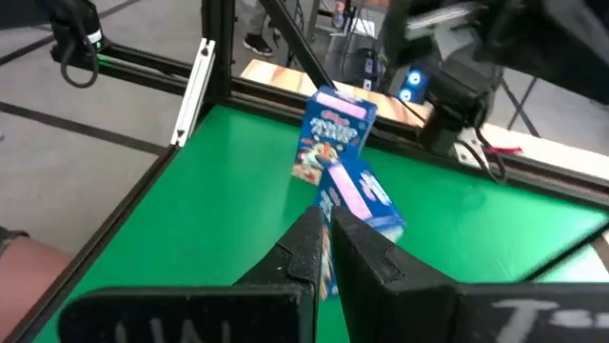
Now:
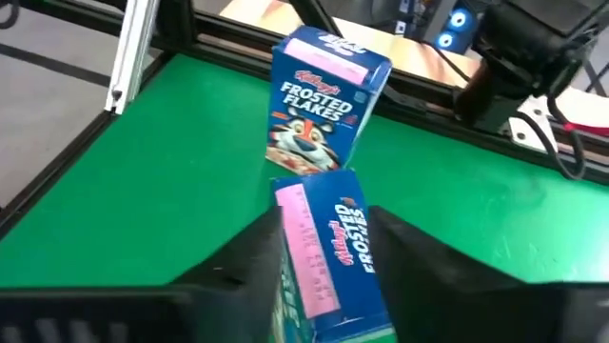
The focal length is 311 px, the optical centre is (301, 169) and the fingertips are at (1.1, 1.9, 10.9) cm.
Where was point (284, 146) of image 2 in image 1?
[308, 163]
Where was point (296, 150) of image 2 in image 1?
[316, 165]
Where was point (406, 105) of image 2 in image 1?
[384, 138]
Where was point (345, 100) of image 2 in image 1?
[353, 128]
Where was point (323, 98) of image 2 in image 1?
[338, 127]
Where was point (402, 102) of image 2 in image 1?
[381, 136]
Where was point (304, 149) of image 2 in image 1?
[322, 163]
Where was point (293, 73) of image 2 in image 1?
[320, 112]
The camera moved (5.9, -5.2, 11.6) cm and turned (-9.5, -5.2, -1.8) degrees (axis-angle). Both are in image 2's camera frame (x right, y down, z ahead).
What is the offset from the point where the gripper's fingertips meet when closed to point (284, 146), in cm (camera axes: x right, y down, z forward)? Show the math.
Match in image 1: (308, 163)
Lens distortion: small
With the camera's turn undone = (308, 163) rotated by (9.5, 5.2, 1.8) degrees = (338, 111)
Shift in x = 338 − 284 = 54 px
Pixels from centre = 338 − 301 = 37 px
Depth = (focal length × move right − pixels from centre × move ahead) / shift = (311 × 5.9 − 37 × 11.6) / 54 = (1834.9 − 429.2) / 54 = 1405.7 / 54 = 26.0 cm
Right of the camera = (x − centre x) × depth / focal length = (284 − 301) × 26.0 / 311 = -1.4 cm
Down from the camera = (y − centre y) × depth / focal length = (146 − 169) × 26.0 / 311 = -1.9 cm
Offset = (right, down, depth) − fingertips = (-1.4, -1.9, 26.0) − (1.1, 1.9, 10.9) = (-2.5, -3.8, 15.1) cm
Is that point where the fingertips would close? no
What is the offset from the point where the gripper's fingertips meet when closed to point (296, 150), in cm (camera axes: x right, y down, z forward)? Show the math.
Match in image 1: (316, 165)
Lens distortion: small
With the camera's turn undone = (316, 165) rotated by (9.5, 5.2, 1.8) degrees = (346, 113)
Shift in x = 346 − 296 = 50 px
Pixels from centre = 346 − 301 = 45 px
Depth = (focal length × move right − pixels from centre × move ahead) / shift = (311 × 5.9 − 45 × 11.6) / 50 = (1834.9 − 522) / 50 = 1312.9 / 50 = 26.3 cm
Right of the camera = (x − centre x) × depth / focal length = (296 − 301) × 26.3 / 311 = -0.4 cm
Down from the camera = (y − centre y) × depth / focal length = (150 − 169) × 26.3 / 311 = -1.6 cm
Offset = (right, down, depth) − fingertips = (-0.4, -1.6, 26.3) − (1.1, 1.9, 10.9) = (-1.5, -3.5, 15.4) cm
Is that point where the fingertips would close? no
